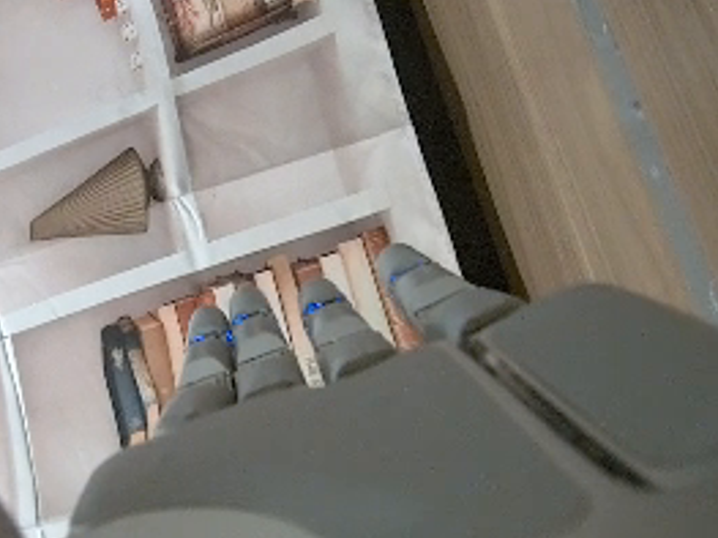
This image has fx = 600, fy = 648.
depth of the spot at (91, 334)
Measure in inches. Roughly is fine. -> Approx. 19 inches
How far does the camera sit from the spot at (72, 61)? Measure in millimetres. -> Approx. 513 millimetres
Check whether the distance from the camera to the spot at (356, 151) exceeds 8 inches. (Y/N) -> Y
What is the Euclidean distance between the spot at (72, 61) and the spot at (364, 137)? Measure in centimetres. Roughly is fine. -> Approx. 28 centimetres
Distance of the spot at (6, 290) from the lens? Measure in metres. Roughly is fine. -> Approx. 0.48 metres
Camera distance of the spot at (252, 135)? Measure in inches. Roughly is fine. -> Approx. 20 inches
